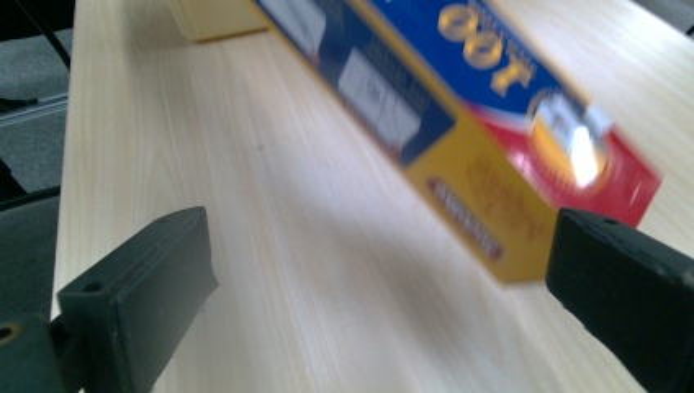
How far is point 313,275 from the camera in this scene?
228 mm

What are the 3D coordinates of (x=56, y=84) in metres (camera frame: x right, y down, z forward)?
(-1.070, -0.413, 1.303)

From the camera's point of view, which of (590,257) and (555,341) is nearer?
(590,257)

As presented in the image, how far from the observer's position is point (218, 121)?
0.986ft

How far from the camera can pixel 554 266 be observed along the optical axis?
9.2 centimetres

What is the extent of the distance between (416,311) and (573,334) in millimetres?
92

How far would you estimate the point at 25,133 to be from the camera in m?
1.124

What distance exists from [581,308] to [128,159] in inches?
11.98

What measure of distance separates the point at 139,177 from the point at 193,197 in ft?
0.159

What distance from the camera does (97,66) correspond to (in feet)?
1.118

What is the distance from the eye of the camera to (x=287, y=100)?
315 millimetres

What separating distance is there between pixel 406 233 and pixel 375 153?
0.073 m

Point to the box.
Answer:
(491,140)

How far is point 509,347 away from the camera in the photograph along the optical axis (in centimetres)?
20.4

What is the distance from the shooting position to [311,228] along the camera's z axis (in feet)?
0.809

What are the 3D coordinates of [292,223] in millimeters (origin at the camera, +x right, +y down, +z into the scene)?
(-38, 19, 249)

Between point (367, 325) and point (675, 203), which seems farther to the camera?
point (675, 203)

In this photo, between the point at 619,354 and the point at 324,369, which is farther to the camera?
the point at 324,369
